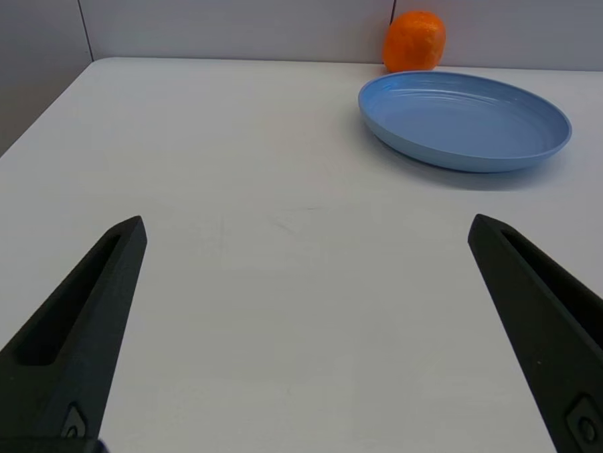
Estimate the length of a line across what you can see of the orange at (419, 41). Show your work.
Physical size ≈ 7.0 cm
Endpoints: (385, 41), (445, 41)
Size in the image = 445 - 385 = 60 px
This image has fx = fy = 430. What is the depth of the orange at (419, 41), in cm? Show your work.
Depth = focal length · physical size / size in the image = 430 · 7.0 / 60 = 50.2 cm
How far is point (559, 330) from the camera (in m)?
0.083
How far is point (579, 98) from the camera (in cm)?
52.1
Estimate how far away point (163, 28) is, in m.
0.564
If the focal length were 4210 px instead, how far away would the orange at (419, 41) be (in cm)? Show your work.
Depth = focal length · physical size / size in the image = 4210 · 7.0 / 60 = 491.2 cm
